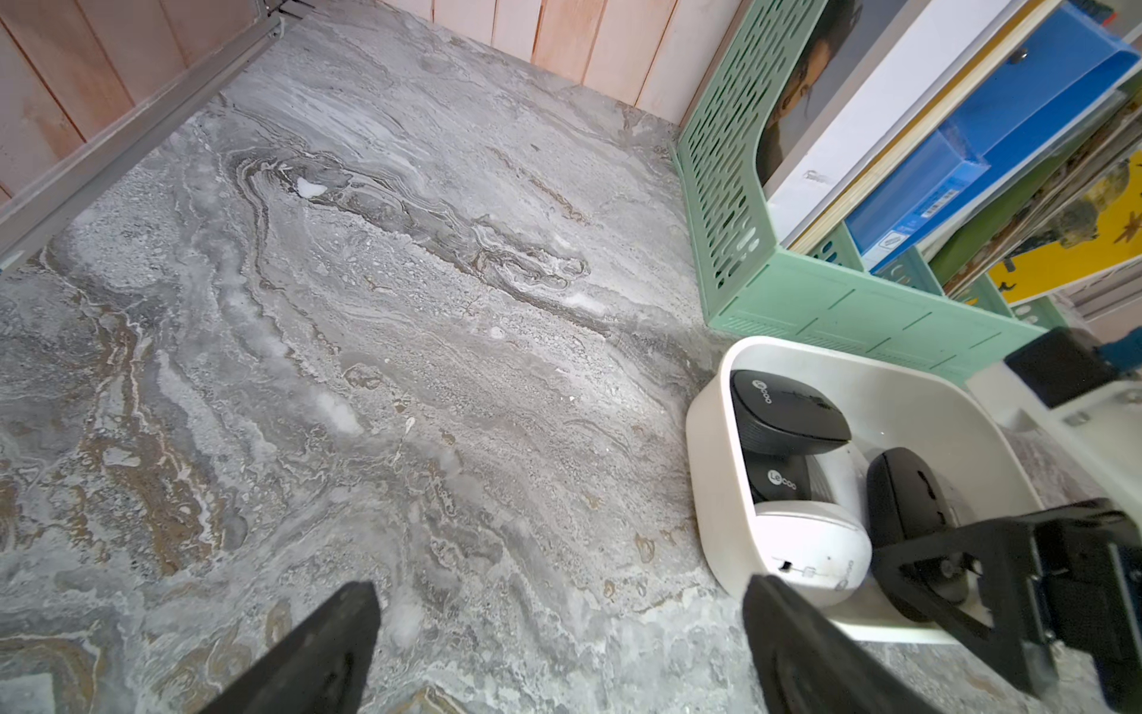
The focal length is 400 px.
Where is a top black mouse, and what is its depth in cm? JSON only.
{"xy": [791, 422], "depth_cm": 25.1}
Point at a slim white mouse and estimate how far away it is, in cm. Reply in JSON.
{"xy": [815, 546], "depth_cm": 22.4}
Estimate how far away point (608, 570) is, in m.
0.232
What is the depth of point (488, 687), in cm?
19.1
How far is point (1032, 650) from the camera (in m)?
0.162
